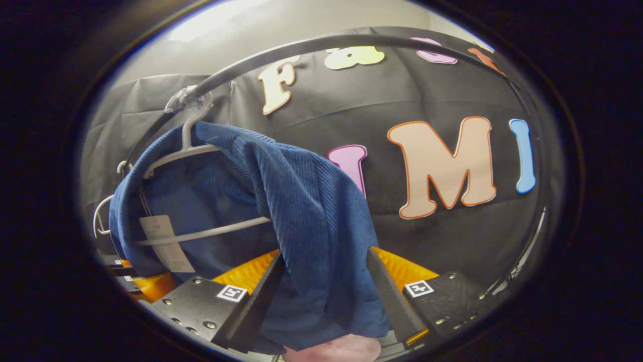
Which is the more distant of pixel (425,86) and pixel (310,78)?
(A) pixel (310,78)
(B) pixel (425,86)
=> A
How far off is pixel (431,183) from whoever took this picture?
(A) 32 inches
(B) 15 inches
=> B
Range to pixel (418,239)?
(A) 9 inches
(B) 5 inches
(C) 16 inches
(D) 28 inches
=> C
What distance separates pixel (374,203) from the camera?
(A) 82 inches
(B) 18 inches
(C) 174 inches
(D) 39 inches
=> B
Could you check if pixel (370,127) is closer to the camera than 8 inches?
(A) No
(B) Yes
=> A
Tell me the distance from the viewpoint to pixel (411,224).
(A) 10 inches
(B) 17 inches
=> B
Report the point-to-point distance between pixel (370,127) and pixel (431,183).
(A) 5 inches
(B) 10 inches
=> B
